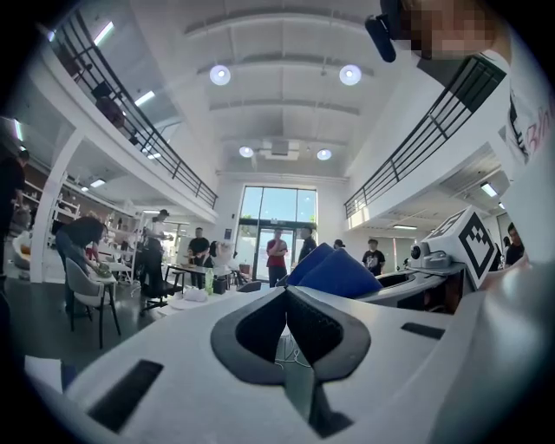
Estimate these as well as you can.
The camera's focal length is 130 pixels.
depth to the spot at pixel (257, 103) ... 3.69 m
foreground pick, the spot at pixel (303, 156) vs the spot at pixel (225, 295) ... the spot at pixel (225, 295)
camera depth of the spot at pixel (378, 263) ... 2.63 m
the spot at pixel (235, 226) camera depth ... 5.42 m
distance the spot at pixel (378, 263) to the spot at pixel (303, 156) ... 5.28 m
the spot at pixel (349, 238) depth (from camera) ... 5.09 m
